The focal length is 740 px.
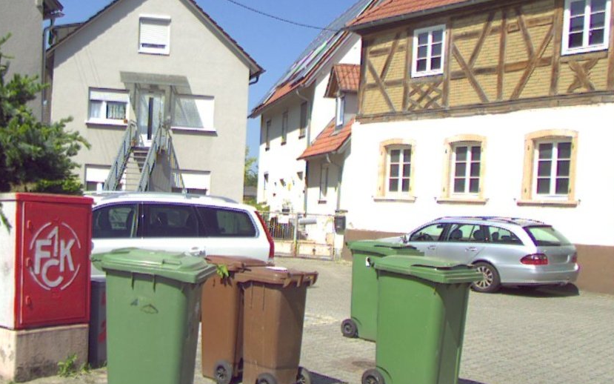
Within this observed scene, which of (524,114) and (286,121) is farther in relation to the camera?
(286,121)

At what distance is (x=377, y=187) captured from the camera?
21.0 meters

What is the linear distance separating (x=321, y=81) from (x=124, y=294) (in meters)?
29.2

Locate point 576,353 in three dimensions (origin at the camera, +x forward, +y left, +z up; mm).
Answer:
(8731, -2819, -1696)

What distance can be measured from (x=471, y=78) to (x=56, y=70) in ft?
45.9

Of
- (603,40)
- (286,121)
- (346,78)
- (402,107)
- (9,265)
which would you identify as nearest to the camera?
(9,265)

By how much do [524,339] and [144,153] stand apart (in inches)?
758

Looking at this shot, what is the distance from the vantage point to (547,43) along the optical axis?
18.0m

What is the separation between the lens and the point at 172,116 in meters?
26.8

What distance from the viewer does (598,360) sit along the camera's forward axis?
8.57 m

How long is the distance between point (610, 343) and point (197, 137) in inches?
764

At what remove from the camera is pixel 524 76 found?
1833cm

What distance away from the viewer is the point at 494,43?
18.9 m

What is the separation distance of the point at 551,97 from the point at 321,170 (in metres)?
14.5

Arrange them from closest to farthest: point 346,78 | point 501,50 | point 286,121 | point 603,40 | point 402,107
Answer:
point 603,40 < point 501,50 < point 402,107 < point 346,78 < point 286,121

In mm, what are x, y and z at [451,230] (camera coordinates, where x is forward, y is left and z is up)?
(16940, -2983, -824)

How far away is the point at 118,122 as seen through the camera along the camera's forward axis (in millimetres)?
25975

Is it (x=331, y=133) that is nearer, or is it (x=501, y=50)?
(x=501, y=50)

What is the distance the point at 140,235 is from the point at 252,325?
2.97m

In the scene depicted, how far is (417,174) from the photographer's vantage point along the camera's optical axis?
2007 cm

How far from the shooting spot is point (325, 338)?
8.08 meters

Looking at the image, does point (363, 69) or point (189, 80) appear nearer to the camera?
point (363, 69)

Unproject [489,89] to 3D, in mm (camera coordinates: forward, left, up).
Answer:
(18884, -4153, 2310)
